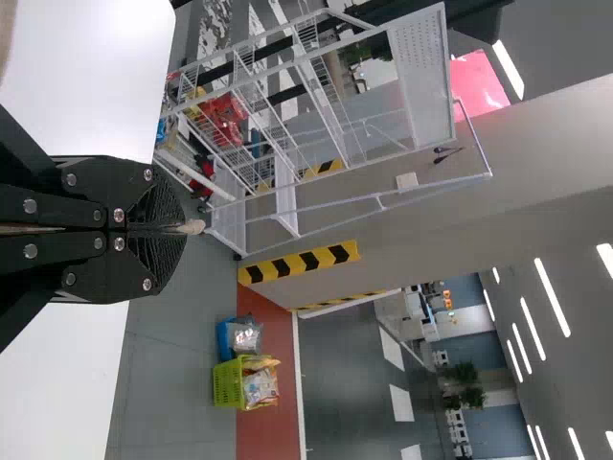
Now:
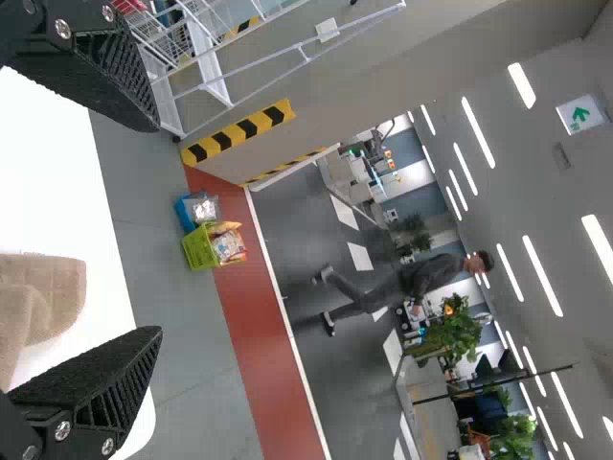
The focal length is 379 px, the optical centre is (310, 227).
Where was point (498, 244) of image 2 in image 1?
[570, 429]
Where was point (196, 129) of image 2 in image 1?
[259, 252]
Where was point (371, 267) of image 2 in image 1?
[411, 418]
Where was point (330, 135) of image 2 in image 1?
[393, 280]
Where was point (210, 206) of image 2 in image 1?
[252, 335]
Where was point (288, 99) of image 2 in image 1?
[356, 241]
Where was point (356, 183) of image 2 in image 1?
[409, 319]
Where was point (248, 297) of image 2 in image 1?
[268, 445]
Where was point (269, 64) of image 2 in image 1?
[343, 204]
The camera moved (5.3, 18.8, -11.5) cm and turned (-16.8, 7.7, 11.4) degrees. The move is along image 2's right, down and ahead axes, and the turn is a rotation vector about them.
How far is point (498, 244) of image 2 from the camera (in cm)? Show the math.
In image 1: (570, 429)
Lens distortion: small
Without the rotation = (570, 429) rotated by (16.8, -7.7, -11.4) degrees = (503, 253)
Parallax in y = 253 − 244 = 9 px, too small to triangulate
Depth by eye ≈ 802.9 cm
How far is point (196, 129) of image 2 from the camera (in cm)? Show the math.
In image 1: (259, 252)
Lens distortion: small
Without the rotation = (259, 252) rotated by (16.8, -7.7, -11.4) degrees = (199, 155)
Parallax in y = 155 − 129 = 26 px
Pixels from centre = 155 − 227 = -72 px
Depth = (focal length × move down − pixels from centre × move ahead) ÷ parallax = (379 × 18.8 − (-72) × (-11.5)) ÷ 26 = (7125.2 − 828) ÷ 26 = 6297.2 ÷ 26 = 242.2 cm
